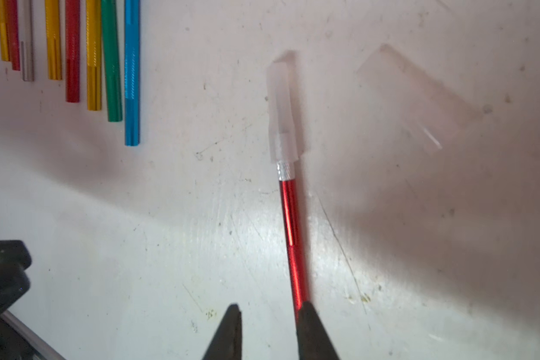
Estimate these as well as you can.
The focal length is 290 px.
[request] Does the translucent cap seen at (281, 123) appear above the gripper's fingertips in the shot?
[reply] Yes.
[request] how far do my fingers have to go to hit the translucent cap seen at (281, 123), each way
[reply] 0.3 cm right; 4.0 cm up; 6.4 cm forward.
